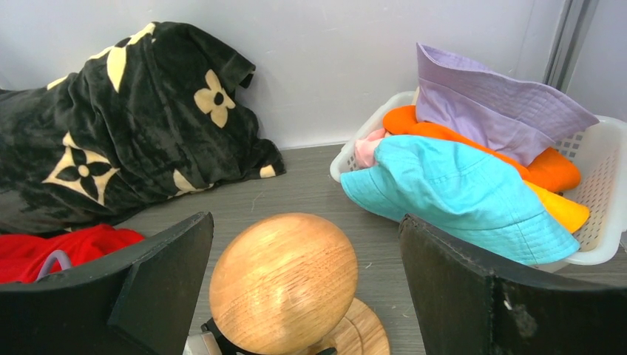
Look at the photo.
If I exchange the positions of the pink hat located at column 366, row 148 and the lavender hat located at column 488, row 103, which way does the lavender hat located at column 488, row 103 travel in this photo, left or right?

Left.

Is the teal hat located at column 458, row 192 less or more of a hazard to an arm working on the left side of the view than to one on the right?

Less.

In the picture, is moving to the white basket located at column 591, row 222 from the centre a move away from or towards the left edge?

Away from.

The white basket located at column 591, row 222 would vanish from the frame earliest under a pan in which direction, right or left?

Left.

Spin the picture a full turn in its own plane. Which side of the lavender hat located at column 488, row 103 is the pink hat located at column 366, row 148 on then, left or right?

Left.

Suppose the picture were reflected as in a mirror. Where would the teal hat located at column 458, row 192 sit relative to the gripper, right or left?

Left.

